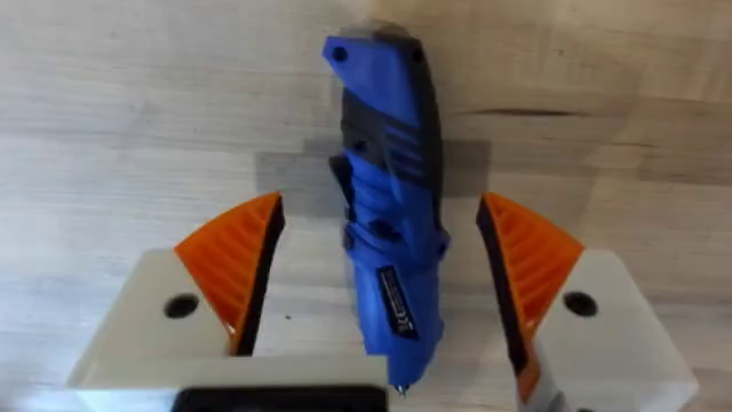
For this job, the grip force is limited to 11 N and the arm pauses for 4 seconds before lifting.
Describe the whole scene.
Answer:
A blue and black handheld tool lies on a light wooden surface. Two gripper fingers with ribbed orange tips and pale mounts reach in from the left and right, one on each side of the tool.
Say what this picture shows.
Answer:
The picture shows an open gripper with orange fingers positioned around a blue and black tool on a wooden surface.
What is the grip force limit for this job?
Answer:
11 N
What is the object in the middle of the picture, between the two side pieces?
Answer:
It is a blue and black handheld tool that looks like an electric screwdriver.
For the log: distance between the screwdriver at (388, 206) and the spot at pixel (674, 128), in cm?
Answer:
15.9 centimetres
